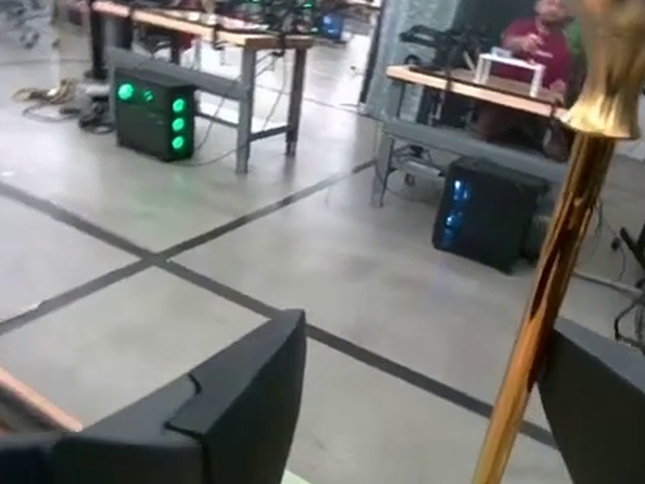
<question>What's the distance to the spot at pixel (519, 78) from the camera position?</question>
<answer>Approximately 2.66 m.</answer>
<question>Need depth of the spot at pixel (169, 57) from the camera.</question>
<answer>The camera is 3.72 m from the spot at pixel (169, 57).</answer>
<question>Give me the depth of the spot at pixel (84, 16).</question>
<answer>I'd say 3.87 m.</answer>
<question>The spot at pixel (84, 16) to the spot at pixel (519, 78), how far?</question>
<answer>About 3.10 m.</answer>
